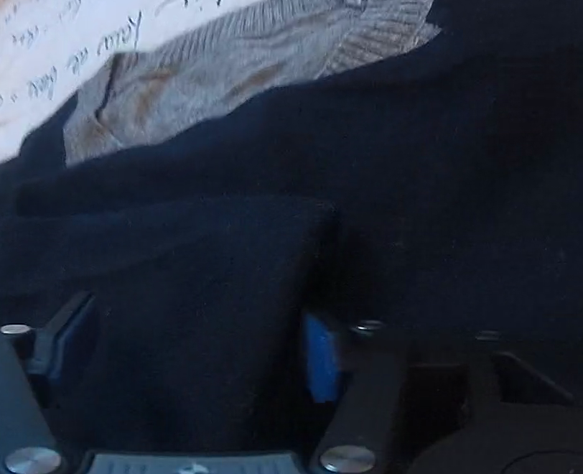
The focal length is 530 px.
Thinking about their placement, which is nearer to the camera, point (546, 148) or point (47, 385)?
point (47, 385)

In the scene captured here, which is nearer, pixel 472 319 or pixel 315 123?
pixel 472 319

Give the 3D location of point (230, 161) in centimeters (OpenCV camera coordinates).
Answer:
(-2.0, -2.6, 18.0)

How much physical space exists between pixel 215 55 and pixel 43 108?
146 millimetres

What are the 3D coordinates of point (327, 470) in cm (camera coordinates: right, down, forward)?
(0.5, 2.8, 6.1)

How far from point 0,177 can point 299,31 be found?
0.205 m

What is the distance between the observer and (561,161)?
130 millimetres

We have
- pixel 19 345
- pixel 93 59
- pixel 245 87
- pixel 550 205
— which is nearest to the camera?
pixel 19 345

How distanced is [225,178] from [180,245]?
0.049m

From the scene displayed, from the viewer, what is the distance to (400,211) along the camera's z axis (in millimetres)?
149

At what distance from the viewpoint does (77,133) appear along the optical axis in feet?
0.852

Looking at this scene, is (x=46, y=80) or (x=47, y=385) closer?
(x=47, y=385)

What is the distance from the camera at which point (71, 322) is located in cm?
10.9

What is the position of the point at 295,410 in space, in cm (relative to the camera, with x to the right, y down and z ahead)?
(0.2, 3.9, 11.7)

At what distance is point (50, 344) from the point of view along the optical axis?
0.311ft

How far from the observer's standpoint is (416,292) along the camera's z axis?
0.458ft

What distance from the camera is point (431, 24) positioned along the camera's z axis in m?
0.170

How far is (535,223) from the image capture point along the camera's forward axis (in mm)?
128

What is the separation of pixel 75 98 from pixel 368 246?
20.8 cm

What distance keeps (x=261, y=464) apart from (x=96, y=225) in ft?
0.432

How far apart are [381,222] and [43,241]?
0.392 ft

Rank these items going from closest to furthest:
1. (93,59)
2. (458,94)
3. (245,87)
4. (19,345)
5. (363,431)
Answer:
(363,431) < (19,345) < (458,94) < (245,87) < (93,59)

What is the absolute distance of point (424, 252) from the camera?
0.143 meters
